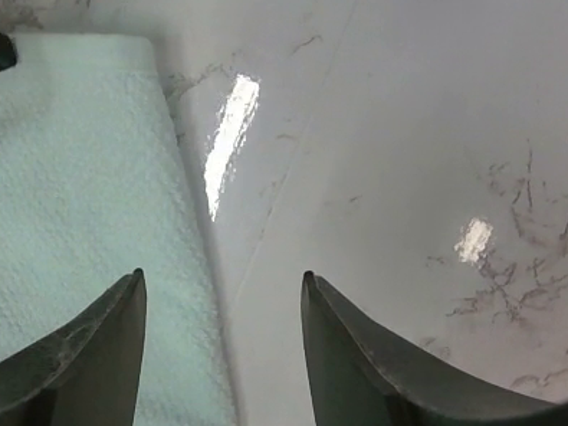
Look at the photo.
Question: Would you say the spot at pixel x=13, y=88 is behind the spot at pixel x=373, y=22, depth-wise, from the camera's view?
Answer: Yes

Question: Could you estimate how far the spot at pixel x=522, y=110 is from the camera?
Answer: Approximately 8.0 inches

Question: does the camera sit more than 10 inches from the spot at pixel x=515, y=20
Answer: No

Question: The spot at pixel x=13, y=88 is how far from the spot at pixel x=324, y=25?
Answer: Approximately 5.5 inches

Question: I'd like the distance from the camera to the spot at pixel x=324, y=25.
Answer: Approximately 8.4 inches

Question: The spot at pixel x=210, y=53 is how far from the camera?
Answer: Approximately 8.8 inches

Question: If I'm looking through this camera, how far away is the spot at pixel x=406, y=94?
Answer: Approximately 8.3 inches

